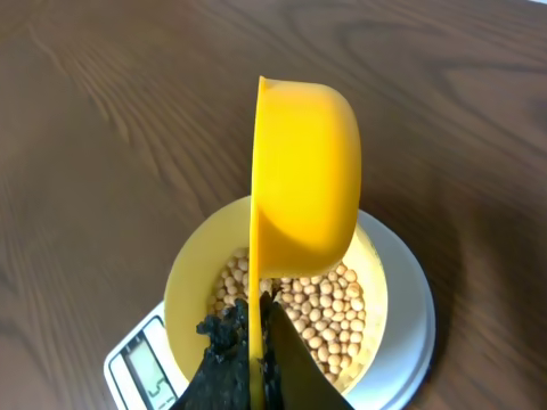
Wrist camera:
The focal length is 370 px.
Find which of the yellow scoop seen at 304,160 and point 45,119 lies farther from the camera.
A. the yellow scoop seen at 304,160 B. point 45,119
B.
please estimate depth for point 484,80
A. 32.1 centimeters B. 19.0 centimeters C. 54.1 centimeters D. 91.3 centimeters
A.
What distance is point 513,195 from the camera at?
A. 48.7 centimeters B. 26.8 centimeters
B.
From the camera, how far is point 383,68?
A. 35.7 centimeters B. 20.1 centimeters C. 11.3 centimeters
A.
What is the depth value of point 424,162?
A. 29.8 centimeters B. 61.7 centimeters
A.
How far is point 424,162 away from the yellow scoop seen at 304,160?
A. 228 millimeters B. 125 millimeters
A.
